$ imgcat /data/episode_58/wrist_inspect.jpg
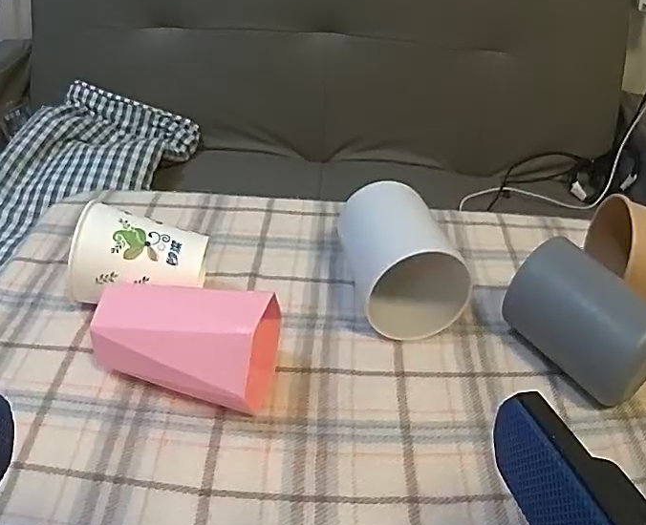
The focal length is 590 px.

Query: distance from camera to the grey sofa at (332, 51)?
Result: approx. 1001 mm
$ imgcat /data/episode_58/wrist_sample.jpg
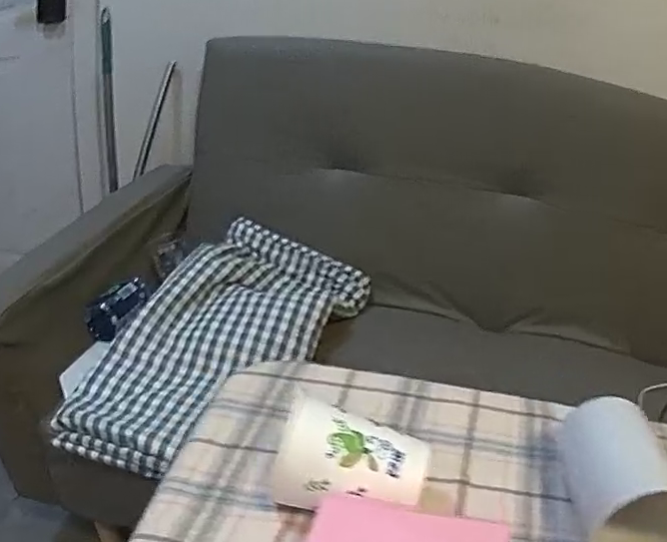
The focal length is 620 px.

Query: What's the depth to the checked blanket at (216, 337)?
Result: approx. 836 mm
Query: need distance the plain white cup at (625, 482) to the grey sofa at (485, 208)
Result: approx. 744 mm
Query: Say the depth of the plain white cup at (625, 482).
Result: approx. 303 mm
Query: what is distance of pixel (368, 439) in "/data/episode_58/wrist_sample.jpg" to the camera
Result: approx. 332 mm
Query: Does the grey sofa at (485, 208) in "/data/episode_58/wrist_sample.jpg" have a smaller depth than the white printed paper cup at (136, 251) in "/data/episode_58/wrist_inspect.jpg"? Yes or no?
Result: no
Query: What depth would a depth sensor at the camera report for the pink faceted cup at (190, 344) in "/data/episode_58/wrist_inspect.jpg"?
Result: approx. 295 mm
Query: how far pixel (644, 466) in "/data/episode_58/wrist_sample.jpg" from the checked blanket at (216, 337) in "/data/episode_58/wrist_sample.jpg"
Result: approx. 629 mm
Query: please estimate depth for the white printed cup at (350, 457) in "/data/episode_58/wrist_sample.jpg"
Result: approx. 323 mm
